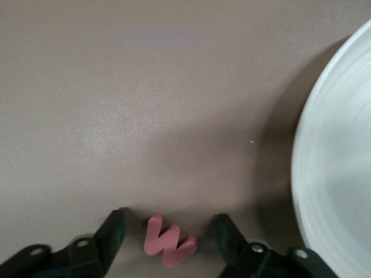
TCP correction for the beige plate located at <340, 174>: right by 10 cm; up by 4 cm
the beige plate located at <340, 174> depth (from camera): 13 cm
